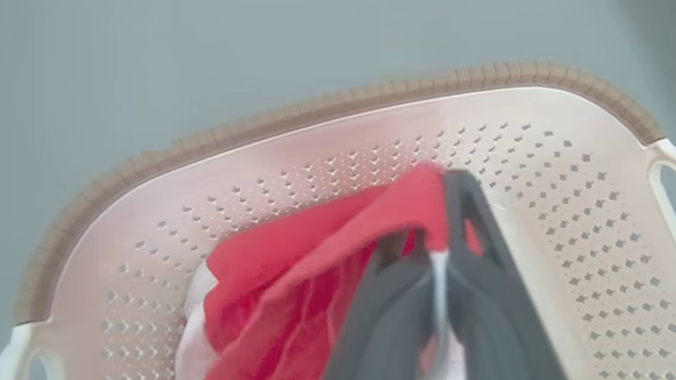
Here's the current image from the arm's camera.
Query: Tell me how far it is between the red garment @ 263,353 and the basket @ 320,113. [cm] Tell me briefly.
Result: The Euclidean distance from the red garment @ 263,353 to the basket @ 320,113 measures 13.8 centimetres.
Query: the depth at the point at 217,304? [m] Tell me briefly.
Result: The point at 217,304 is at a depth of 0.323 metres.
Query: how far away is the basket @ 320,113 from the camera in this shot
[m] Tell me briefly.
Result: Relative to the camera, the basket @ 320,113 sits at a depth of 0.253 metres.
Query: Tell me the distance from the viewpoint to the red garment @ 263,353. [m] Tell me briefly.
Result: The z-distance from the camera to the red garment @ 263,353 is 0.307 metres.
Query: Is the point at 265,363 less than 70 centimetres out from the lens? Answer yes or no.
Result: yes
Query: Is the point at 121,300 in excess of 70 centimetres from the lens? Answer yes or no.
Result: no
